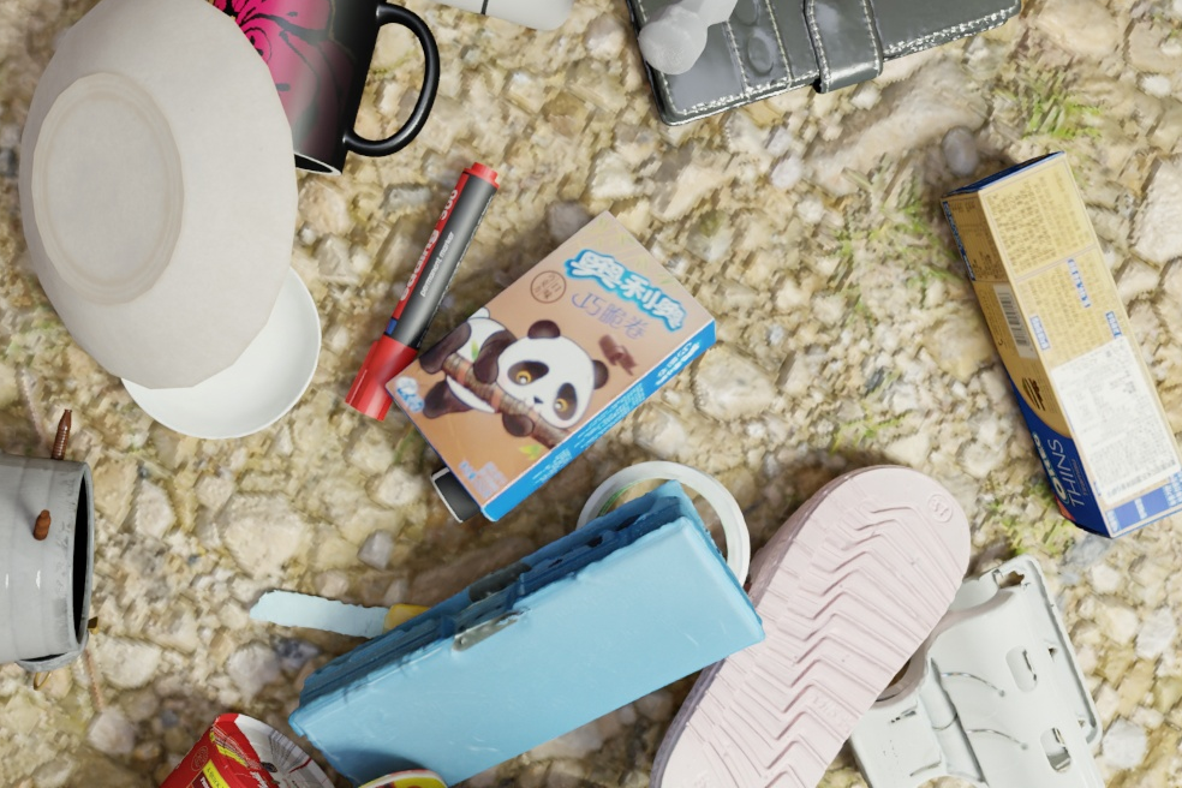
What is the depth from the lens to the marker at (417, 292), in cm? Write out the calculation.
Edges: (485, 165), (361, 413)
Actual size across the view ~ 14.8 cm
Size in the image = sqrt((485 - 361)**2 + (413 - 165)**2) = 277 px
Focal length ~ 1100 px
Depth = focal length * actual size / size in the image = 1100 * 14.8 / 277 = 58.8 cm
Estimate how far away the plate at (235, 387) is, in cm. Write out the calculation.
Edges: (143, 411), (312, 298)
Actual size across the view ~ 10.6 cm
Size in the image = sqrt((312 - 143)**2 + (411 - 298)**2) = 203 px
Depth = focal length * actual size / size in the image = 1100 * 10.6 / 203 = 57.4 cm
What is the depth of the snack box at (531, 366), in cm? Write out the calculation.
Edges: (433, 482), (681, 283)
Actual size across the view ~ 16.4 cm
Size in the image = sqrt((681 - 433)**2 + (482 - 283)**2) = 318 px
Depth = focal length * actual size / size in the image = 1100 * 16.4 / 318 = 56.7 cm
